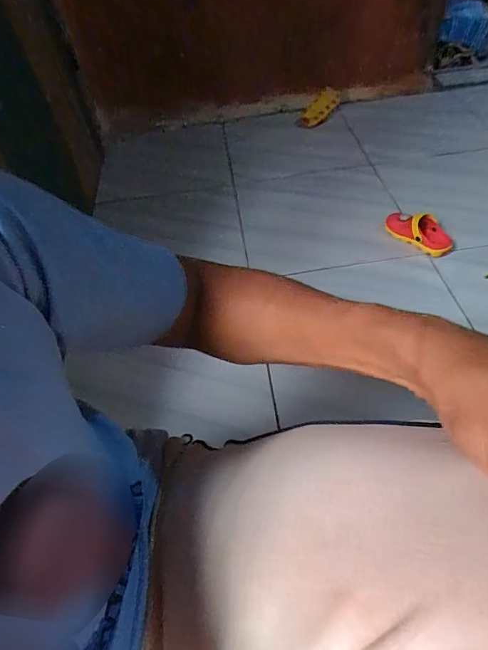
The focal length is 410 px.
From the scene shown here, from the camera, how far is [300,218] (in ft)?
3.563

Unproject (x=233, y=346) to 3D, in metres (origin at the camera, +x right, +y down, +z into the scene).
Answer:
(-0.009, 0.019, 0.367)

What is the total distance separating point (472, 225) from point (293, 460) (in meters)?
0.951

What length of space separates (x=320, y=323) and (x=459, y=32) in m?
1.430

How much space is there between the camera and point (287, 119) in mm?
1404

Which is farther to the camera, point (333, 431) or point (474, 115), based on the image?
point (474, 115)

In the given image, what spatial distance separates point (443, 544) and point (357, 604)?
0.200ft

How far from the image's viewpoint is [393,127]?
1285mm

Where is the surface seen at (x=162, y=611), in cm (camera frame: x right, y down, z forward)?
(-6.8, 24.0, 34.4)

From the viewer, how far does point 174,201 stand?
47.74 inches

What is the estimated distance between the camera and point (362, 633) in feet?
0.670

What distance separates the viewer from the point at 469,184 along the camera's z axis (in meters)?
1.037

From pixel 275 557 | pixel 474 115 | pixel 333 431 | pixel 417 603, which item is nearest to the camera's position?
pixel 417 603

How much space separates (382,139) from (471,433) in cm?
129.0

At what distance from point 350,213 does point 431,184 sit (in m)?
0.231

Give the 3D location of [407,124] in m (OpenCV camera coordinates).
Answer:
(0.497, -0.609, 1.263)

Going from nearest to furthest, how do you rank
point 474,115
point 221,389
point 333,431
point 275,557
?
point 275,557
point 333,431
point 221,389
point 474,115

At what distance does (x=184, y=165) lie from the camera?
130.2 centimetres

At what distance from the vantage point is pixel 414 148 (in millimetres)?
1197

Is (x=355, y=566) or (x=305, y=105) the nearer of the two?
(x=355, y=566)

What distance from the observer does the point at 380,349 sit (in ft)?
0.787

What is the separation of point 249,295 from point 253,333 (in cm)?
3.1

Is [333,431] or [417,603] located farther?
[333,431]
